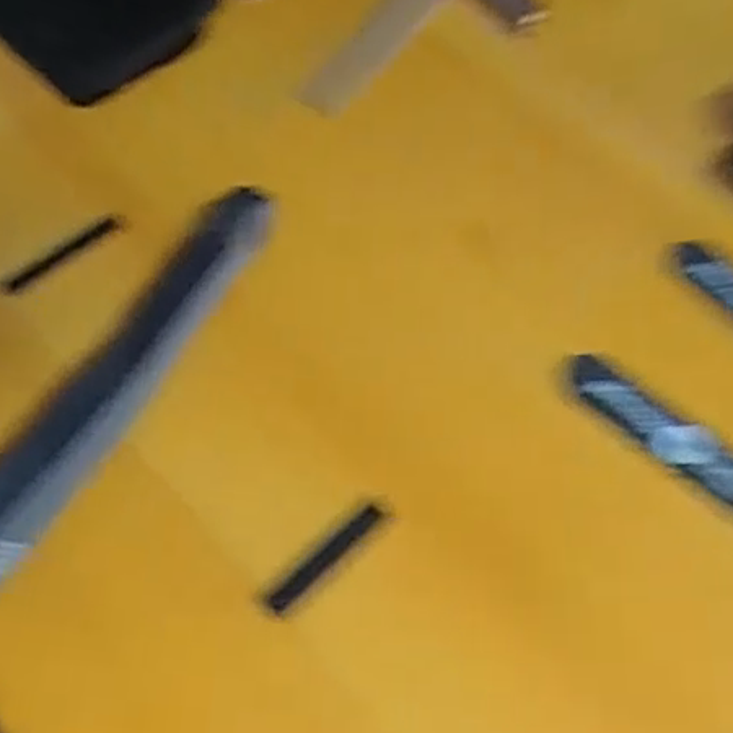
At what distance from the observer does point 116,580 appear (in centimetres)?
29.4

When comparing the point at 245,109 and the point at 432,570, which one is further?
the point at 245,109

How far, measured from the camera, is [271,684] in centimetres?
28.7

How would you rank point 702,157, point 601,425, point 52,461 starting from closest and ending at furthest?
1. point 52,461
2. point 601,425
3. point 702,157

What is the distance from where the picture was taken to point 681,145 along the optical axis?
382 millimetres

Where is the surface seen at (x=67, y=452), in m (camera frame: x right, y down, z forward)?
(-0.086, 0.024, 0.285)

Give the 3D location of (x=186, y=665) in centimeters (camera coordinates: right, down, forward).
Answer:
(-5.1, 8.4, 28.9)

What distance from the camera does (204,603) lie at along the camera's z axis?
11.59 inches

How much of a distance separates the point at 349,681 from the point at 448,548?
4.9 centimetres

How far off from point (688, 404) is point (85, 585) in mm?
203

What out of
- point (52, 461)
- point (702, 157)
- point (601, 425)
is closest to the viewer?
point (52, 461)

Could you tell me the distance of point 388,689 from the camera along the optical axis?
28.5cm

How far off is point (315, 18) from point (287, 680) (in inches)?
10.69

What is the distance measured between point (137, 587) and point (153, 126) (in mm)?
185

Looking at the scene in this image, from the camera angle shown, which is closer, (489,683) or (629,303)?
(489,683)

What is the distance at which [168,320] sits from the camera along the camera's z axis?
0.300 meters

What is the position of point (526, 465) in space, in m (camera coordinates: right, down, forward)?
(0.052, 0.031, 0.320)

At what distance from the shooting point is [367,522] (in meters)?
0.309

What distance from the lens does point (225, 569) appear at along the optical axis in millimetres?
298

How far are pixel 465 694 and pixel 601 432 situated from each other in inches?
3.74

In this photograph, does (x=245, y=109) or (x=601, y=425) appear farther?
(x=245, y=109)

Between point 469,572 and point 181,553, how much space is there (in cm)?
8.7

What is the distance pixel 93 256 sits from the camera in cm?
35.0
